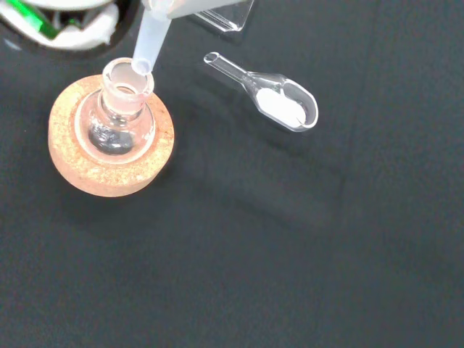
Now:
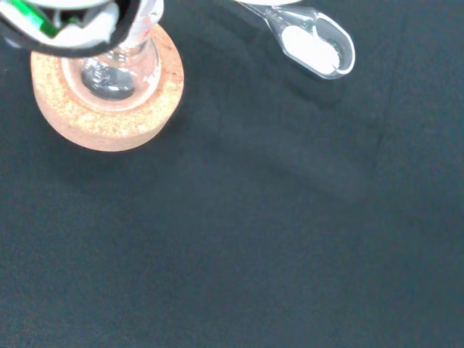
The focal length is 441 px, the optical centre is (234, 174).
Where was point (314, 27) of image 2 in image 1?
[281, 89]
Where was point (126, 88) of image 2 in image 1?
[127, 145]
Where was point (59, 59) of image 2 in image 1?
[72, 123]
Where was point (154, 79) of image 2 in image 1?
[149, 136]
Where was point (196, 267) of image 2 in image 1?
[185, 295]
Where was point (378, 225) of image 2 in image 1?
[344, 256]
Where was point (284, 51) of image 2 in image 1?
[259, 109]
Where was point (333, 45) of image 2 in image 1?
[300, 103]
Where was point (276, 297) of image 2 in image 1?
[255, 321]
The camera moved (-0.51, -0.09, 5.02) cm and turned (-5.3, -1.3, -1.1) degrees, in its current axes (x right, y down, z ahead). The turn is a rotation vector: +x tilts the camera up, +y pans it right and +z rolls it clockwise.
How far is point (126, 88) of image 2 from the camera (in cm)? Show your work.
Match in image 1: (127, 145)
Lens distortion: small
Without the rotation = (127, 145) rotated by (5.3, 1.3, 1.1) degrees = (137, 102)
Disparity in y = 102 - 88 = 14 px
Pixels from centre = 102 - 174 = -72 px
Depth = (focal length × move down - pixels from centre × move ahead) / disparity = (441 × (-0.09) - (-72) × 5.02) / 14 = (-39.69 - (-361.44)) / 14 = 321.75 / 14 = 23.0 cm
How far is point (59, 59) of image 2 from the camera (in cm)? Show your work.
Match in image 1: (72, 123)
Lens distortion: small
Without the rotation = (72, 123) rotated by (5.3, 1.3, 1.1) degrees = (82, 79)
Disparity in x = 82 - 59 = 23 px
Pixels from centre = 82 - 234 = -152 px
Depth = (focal length × move right - pixels from centre × move ahead) / disparity = (441 × (-0.51) - (-152) × 5.02) / 23 = (-224.91 - (-763.04)) / 23 = 538.13 / 23 = 23.4 cm
